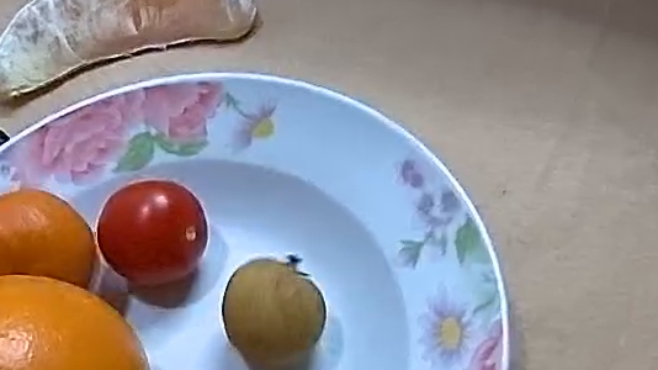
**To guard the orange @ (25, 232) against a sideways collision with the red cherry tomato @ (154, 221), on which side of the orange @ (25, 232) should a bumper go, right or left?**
Right.

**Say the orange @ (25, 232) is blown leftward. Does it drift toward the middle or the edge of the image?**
The edge.

